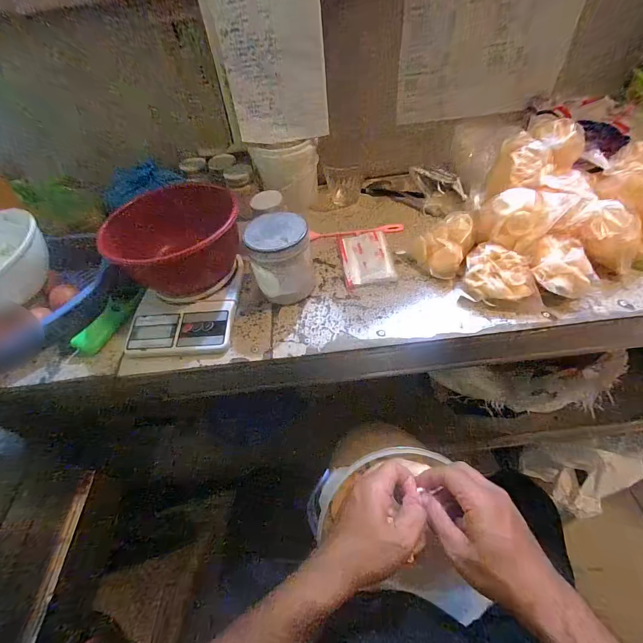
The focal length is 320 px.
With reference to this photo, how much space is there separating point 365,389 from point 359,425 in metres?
0.084

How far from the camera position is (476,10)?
52.3cm

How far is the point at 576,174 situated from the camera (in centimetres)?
44.4

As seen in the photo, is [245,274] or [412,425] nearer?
[245,274]

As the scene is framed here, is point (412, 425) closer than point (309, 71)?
No

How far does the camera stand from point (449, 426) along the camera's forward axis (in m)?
0.745

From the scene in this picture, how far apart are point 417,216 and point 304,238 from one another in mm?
269

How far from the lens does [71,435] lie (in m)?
0.531

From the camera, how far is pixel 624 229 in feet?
1.385

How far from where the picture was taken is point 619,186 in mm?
436

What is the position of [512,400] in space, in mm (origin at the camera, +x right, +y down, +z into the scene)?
(361, 151, 610)

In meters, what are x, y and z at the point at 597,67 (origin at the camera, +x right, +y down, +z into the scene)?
(0.480, -0.441, 0.559)

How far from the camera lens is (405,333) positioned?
438 mm

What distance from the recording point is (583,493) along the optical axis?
2.226 feet

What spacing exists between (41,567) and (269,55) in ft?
2.684

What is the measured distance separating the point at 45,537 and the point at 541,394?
85.6cm

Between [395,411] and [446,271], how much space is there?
16.18 inches

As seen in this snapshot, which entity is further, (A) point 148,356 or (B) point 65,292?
(B) point 65,292

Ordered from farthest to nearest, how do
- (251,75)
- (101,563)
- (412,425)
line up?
(412,425), (101,563), (251,75)

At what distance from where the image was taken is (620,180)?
1.430 feet

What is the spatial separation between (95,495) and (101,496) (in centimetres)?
1.8

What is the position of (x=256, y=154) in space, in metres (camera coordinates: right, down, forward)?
(-0.113, -0.293, 0.563)

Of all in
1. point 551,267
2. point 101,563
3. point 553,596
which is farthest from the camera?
point 101,563
